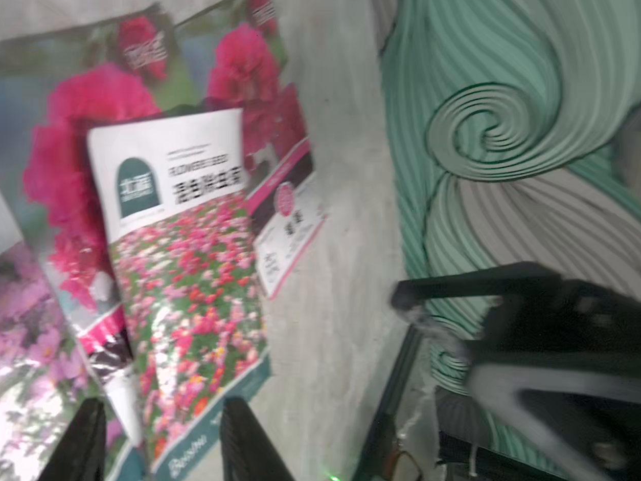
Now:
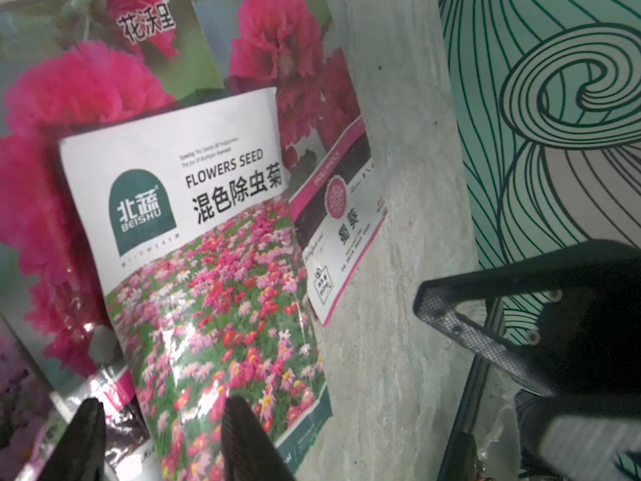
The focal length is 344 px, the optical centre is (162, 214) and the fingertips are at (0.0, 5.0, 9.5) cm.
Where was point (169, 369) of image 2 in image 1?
[150, 310]
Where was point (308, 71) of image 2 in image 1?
[267, 98]
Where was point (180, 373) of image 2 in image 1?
[157, 315]
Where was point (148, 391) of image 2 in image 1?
[134, 322]
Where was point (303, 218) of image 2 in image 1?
[257, 212]
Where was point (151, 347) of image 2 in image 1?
[138, 290]
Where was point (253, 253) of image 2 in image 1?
[216, 233]
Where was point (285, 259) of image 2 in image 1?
[240, 241]
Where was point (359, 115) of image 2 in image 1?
[305, 137]
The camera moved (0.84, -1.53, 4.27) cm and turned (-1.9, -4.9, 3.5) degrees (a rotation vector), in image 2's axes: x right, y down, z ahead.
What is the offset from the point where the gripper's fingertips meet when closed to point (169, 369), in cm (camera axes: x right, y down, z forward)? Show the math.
In image 1: (150, 310)
Lens distortion: small
Without the rotation = (150, 310) rotated by (1.9, 4.9, -3.5) degrees = (185, 298)
Shift in y = 298 - 369 = -71 px
Pixels from centre = 298 - 214 = 84 px
Depth = (focal length * move down - pixels from centre * move ahead) / shift = (344 * (-1.53) - 84 * 4.27) / (-71) = (-526.32 - 358.68) / (-71) = -885 / (-71) = 12.5 cm
Right of the camera ≈ 0.3 cm
Down from the camera ≈ 5.3 cm
From the fingertips = (right, down, depth) - fingertips = (0.3, 5.3, 12.5) - (0.0, 5.0, 9.5) = (0.3, 0.3, 3.0) cm
Between the fingers? no
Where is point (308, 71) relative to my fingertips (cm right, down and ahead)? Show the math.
In image 1: (267, 98)
Lens distortion: small
Without the rotation = (267, 98) rotated by (1.9, 4.9, -3.5) degrees = (294, 74)
Shift in x = 294 - 308 = -14 px
Pixels from centre = 294 - 162 = 132 px
Depth = (focal length * move right - pixels from centre * move ahead) / shift = (344 * 0.84 - 132 * 4.27) / (-14) = (288.96 - 563.64) / (-14) = -274.68 / (-14) = 19.6 cm
Right of the camera ≈ 8.3 cm
Down from the camera ≈ -7.6 cm
From the fingertips = (right, down, depth) - fingertips = (8.3, -7.6, 19.6) - (0.0, 5.0, 9.5) = (8.3, -12.6, 10.1) cm
Between the fingers? no
